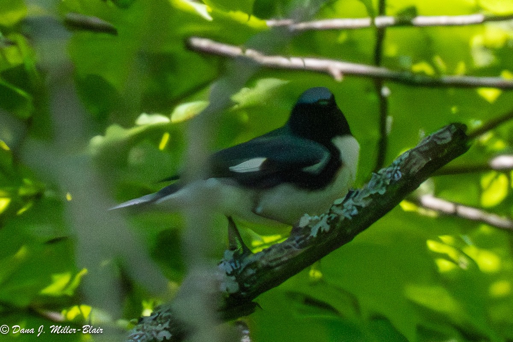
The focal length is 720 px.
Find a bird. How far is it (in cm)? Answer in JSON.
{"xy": [277, 169], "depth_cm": 30.6}
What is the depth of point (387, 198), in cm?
26.5
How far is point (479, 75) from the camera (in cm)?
35.1
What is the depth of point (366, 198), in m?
0.266
